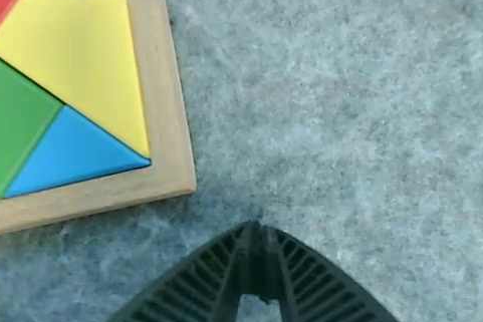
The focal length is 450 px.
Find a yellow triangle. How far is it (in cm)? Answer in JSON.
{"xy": [64, 34], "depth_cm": 14.2}
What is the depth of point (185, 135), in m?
0.14
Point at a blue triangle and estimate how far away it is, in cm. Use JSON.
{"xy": [75, 151], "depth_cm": 13.6}
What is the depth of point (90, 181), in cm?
13.5
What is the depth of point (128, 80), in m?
0.14
